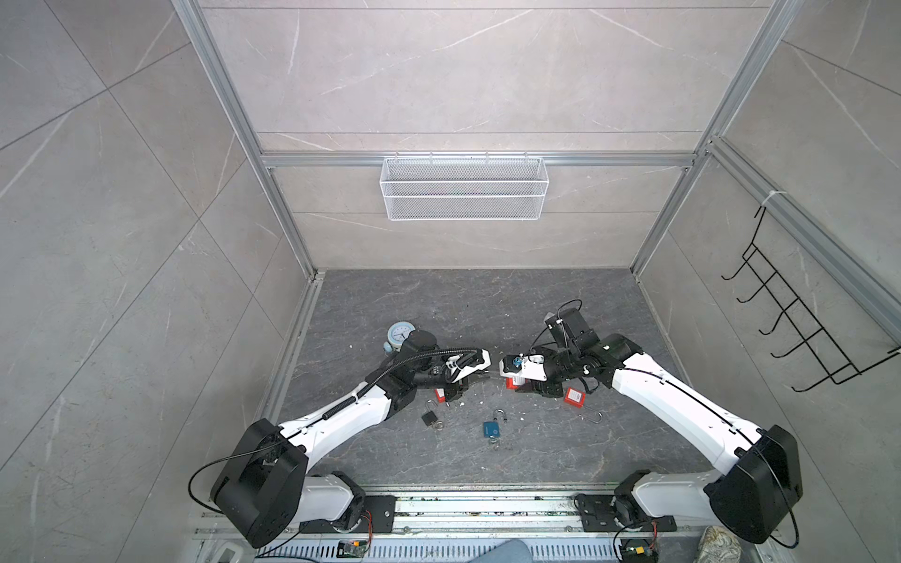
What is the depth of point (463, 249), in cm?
120.9
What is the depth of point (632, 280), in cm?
121.9
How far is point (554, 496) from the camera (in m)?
0.787
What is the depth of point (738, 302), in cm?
78.8
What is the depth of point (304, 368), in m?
0.988
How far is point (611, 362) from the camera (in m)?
0.545
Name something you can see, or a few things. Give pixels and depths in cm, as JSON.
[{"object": "small black padlock", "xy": [430, 417], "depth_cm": 89.3}, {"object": "white wire mesh basket", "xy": [502, 187], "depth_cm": 91.8}]
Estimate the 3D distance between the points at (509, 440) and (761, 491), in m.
0.531
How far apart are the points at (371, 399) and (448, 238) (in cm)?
72.1
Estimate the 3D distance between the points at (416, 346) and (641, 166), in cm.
84.1
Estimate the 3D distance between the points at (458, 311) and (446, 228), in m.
0.282
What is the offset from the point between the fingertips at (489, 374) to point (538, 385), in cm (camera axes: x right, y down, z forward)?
9.4, 0.9, -7.1
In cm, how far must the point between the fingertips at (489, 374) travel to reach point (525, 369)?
12.9
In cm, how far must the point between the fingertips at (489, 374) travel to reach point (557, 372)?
16.5
